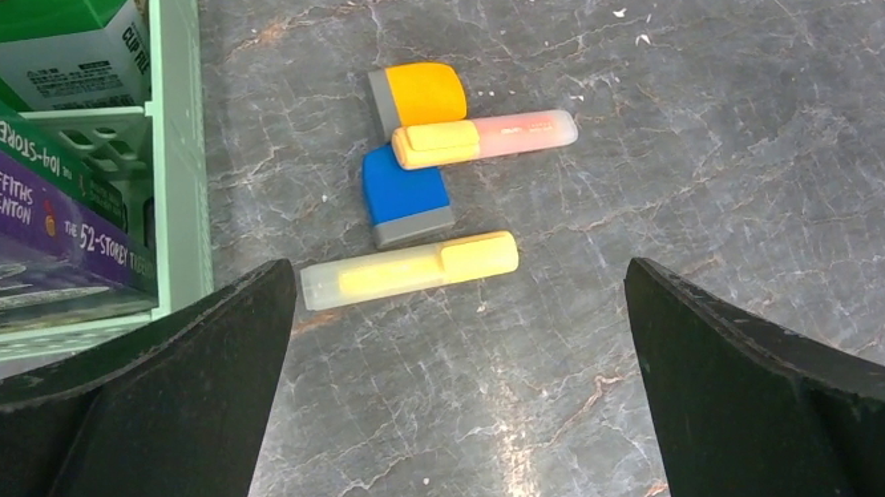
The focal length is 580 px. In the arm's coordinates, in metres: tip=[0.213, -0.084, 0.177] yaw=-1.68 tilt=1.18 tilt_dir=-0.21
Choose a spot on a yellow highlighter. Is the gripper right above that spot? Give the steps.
Yellow highlighter: at (386, 274)
Spot straight below the gripper: (390, 326)
Gap right in the picture: about -0.004 m
Gap up in the picture: about 0.026 m
Picture right, in the arm's axes = (cos(yaw), sin(yaw)) = (cos(-1.68), sin(-1.68)) = (-0.109, -0.994)
Picture up, in the arm's axes = (-sin(yaw), cos(yaw)) = (0.994, -0.109)
Move = gap right * picture right + gap up * picture up = -0.004 * (-0.109, -0.994) + 0.026 * (0.994, -0.109) = (0.026, 0.001) m
New position = tip + move = (0.213, -0.084) + (0.026, 0.001) = (0.239, -0.083) m
Distance to move = sqrt(0.026^2 + 0.001^2) = 0.026 m
Lined up (within 0.02 m)? 0.026 >= 0.02, so no
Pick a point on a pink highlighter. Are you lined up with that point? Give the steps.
Pink highlighter: at (440, 144)
Spot straight below the gripper: (390, 326)
Gap right in the picture: about 0.020 m
Gap up in the picture: about 0.092 m
Picture right, in the arm's axes = (cos(yaw), sin(yaw)) = (cos(-1.68), sin(-1.68)) = (-0.109, -0.994)
Picture up, in the arm's axes = (-sin(yaw), cos(yaw)) = (0.994, -0.109)
Move = gap right * picture right + gap up * picture up = 0.020 * (-0.109, -0.994) + 0.092 * (0.994, -0.109) = (0.089, -0.030) m
New position = tip + move = (0.213, -0.084) + (0.089, -0.030) = (0.302, -0.114) m
Distance to move = sqrt(0.089^2 + (-0.030)^2) = 0.094 m
Lined up (within 0.02 m)? 0.094 >= 0.02, so no
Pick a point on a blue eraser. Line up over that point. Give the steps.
Blue eraser: at (405, 193)
Spot straight below the gripper: (390, 326)
Gap right in the picture: about 0.004 m
Gap up in the picture: about 0.068 m
Picture right, in the arm's axes = (cos(yaw), sin(yaw)) = (cos(-1.68), sin(-1.68)) = (-0.109, -0.994)
Picture up, in the arm's axes = (-sin(yaw), cos(yaw)) = (0.994, -0.109)
Move = gap right * picture right + gap up * picture up = 0.004 * (-0.109, -0.994) + 0.068 * (0.994, -0.109) = (0.067, -0.011) m
New position = tip + move = (0.213, -0.084) + (0.067, -0.011) = (0.280, -0.095) m
Distance to move = sqrt(0.067^2 + (-0.011)^2) = 0.068 m
Lined up before the move (within 0.02 m)? 0.068 >= 0.02, so no
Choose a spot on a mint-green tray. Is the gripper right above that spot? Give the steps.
Mint-green tray: at (150, 130)
Spot straight below the gripper: (390, 326)
Gap right in the picture: about -0.110 m
Gap up in the picture: about 0.072 m
Picture right, in the arm's axes = (cos(yaw), sin(yaw)) = (cos(-1.68), sin(-1.68)) = (-0.109, -0.994)
Picture up, in the arm's axes = (-sin(yaw), cos(yaw)) = (0.994, -0.109)
Move = gap right * picture right + gap up * picture up = -0.110 * (-0.109, -0.994) + 0.072 * (0.994, -0.109) = (0.084, 0.101) m
New position = tip + move = (0.213, -0.084) + (0.084, 0.101) = (0.297, 0.017) m
Distance to move = sqrt(0.084^2 + 0.101^2) = 0.131 m
Lined up (within 0.02 m)? 0.131 >= 0.02, so no
